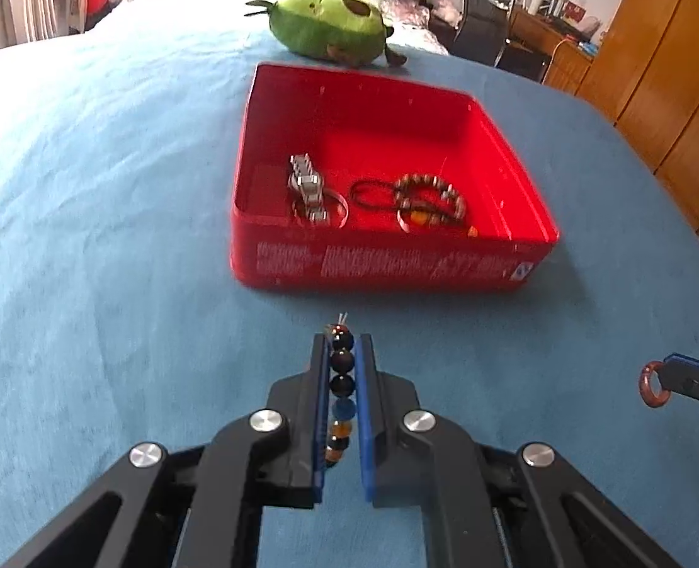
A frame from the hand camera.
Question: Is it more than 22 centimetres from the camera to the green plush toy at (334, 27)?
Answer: yes

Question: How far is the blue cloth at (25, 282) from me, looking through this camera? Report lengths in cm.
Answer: 22.2 centimetres

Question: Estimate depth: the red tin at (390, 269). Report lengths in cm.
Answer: 27.5 centimetres

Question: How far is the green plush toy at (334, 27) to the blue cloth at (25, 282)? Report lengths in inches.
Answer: 19.6 inches

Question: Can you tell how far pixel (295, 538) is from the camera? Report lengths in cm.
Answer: 18.5 centimetres

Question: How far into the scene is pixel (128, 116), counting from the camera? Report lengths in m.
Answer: 0.357 metres

